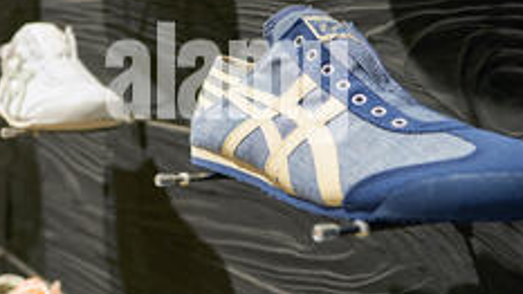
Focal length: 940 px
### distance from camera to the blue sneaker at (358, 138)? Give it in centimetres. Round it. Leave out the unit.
62

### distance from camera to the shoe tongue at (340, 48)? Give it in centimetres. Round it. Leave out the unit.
66

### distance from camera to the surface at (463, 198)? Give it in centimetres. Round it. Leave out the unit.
55

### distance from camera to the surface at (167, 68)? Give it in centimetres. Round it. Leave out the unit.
105

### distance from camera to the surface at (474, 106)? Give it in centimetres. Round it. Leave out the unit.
70

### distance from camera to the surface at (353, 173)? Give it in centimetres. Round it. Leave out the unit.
60

